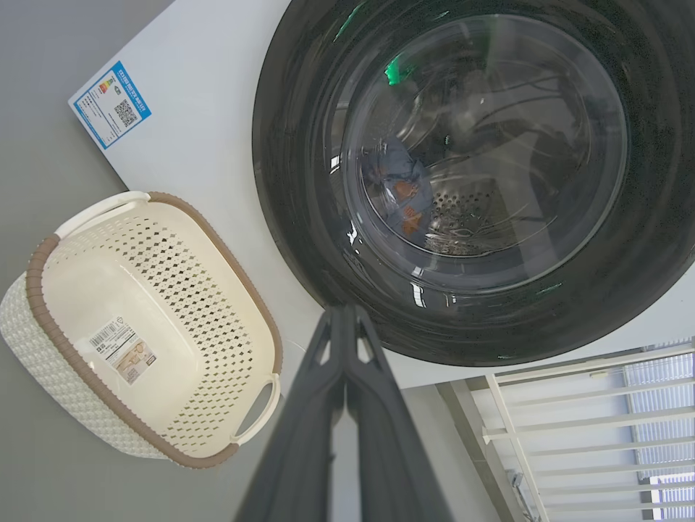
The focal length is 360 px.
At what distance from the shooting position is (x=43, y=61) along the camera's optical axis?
44.9 centimetres

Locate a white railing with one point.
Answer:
(586, 420)

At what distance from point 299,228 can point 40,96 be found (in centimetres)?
38.1

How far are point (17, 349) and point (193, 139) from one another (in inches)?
10.99

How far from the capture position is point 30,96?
0.426m

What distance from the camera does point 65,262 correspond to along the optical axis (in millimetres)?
412

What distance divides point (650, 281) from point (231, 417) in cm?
48.4

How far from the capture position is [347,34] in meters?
0.312

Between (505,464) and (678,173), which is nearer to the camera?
(678,173)

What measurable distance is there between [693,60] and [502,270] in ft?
0.844

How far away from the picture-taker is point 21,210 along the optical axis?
39.3 centimetres

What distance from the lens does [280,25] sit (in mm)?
317

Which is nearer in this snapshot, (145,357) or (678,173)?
(678,173)

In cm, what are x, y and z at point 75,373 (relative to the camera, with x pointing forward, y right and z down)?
(30.4, -23.5, 9.7)

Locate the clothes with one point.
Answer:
[402, 189]

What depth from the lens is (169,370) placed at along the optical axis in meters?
0.492

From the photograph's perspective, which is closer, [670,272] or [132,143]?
[670,272]

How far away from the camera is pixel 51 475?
1.150 ft

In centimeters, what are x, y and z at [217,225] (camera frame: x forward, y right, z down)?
(48.2, -17.8, -4.8)
